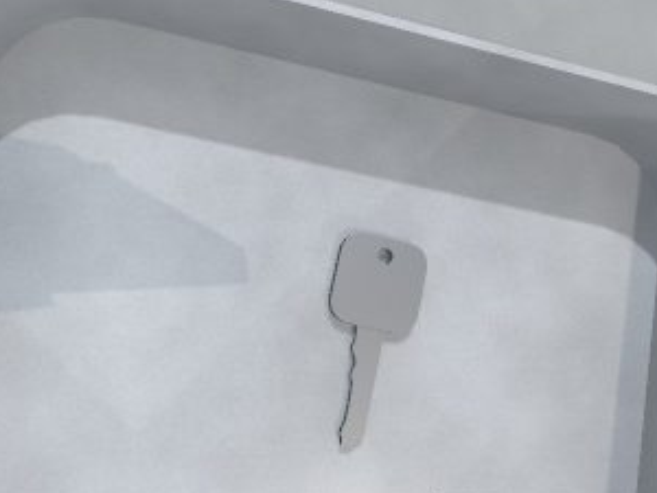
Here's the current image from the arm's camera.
1. I want to know how far the key at (373, 312) is from the camera.
0.188 m
2. How far is the tray at (196, 336) from me, looking through this camera?
0.183 m
3. What's the straight distance from the key at (373, 312) over to the tray at (196, 336)?
0.044 m
4. ok so the point at (379, 47) and the point at (531, 323), which one is further away from the camera in this shot
The point at (531, 323)
5. Tell me the distance from the viewpoint to the point at (215, 415).
0.182 m
6. Depth reading at the point at (114, 38)?
0.184 m
